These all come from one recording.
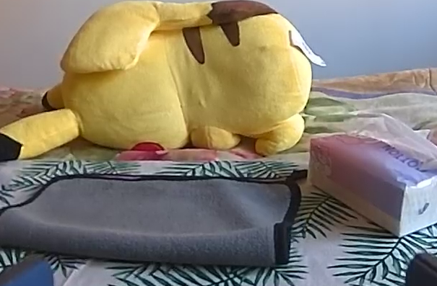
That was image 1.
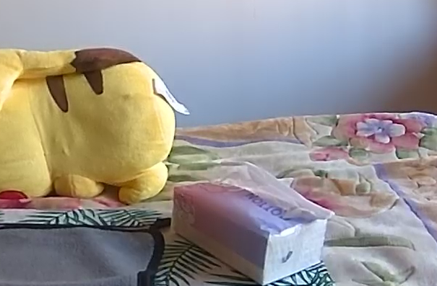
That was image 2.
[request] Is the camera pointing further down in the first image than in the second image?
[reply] Yes
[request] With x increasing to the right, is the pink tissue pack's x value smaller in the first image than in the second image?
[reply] No
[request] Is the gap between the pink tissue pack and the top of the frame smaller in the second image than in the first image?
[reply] No
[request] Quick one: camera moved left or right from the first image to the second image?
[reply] Right
